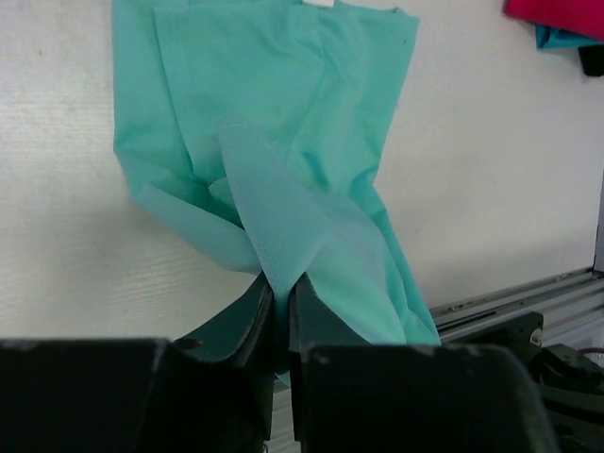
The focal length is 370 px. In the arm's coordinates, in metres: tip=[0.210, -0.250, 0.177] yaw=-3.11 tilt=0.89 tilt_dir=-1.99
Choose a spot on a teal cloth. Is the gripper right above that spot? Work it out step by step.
Teal cloth: at (255, 106)
Spot straight below the gripper: (198, 231)
Gap right in the picture ~ 0.044 m
Gap up in the picture ~ 0.099 m
Picture right, in the arm's axes = (cos(yaw), sin(yaw)) = (cos(-3.11), sin(-3.11)) = (-1.000, -0.032)
Picture up, in the arm's axes = (-sin(yaw), cos(yaw)) = (0.032, -1.000)
Move = gap right * picture right + gap up * picture up = 0.044 * (-1.000, -0.032) + 0.099 * (0.032, -1.000) = (-0.041, -0.100) m
Target = tip + move = (0.210, -0.250) + (-0.041, -0.100) = (0.169, -0.350) m
Length of the move = sqrt((-0.041)**2 + (-0.100)**2) = 0.108 m
Lined up (within 0.02 m)? 0.108 >= 0.02, so no
